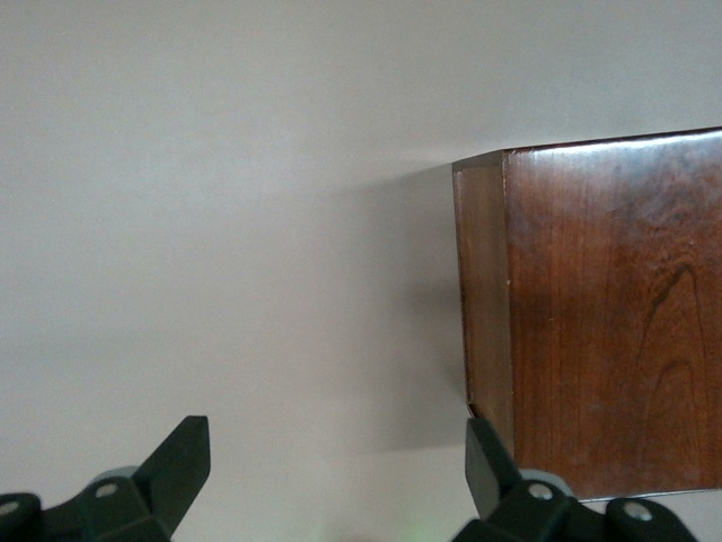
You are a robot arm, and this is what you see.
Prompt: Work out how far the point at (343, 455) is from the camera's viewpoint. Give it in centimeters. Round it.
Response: The camera is 65 centimeters from the point at (343, 455).

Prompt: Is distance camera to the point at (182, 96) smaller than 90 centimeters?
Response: Yes.

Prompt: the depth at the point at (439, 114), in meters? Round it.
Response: Depth: 0.56 meters.

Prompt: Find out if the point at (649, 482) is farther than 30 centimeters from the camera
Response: Yes.

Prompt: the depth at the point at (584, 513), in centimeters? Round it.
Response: 10 centimeters, roughly.

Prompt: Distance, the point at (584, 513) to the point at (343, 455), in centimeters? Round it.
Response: About 60 centimeters apart.

